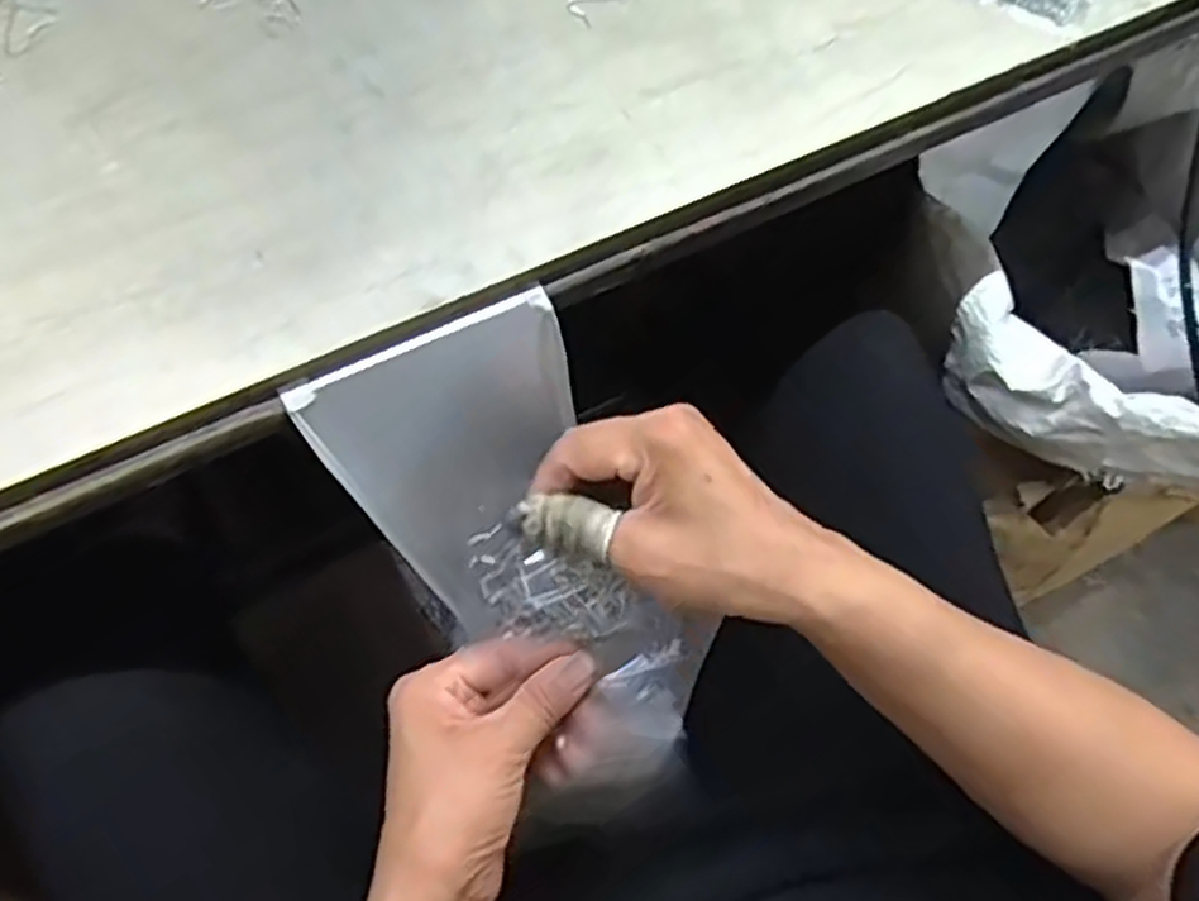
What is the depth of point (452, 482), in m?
0.359
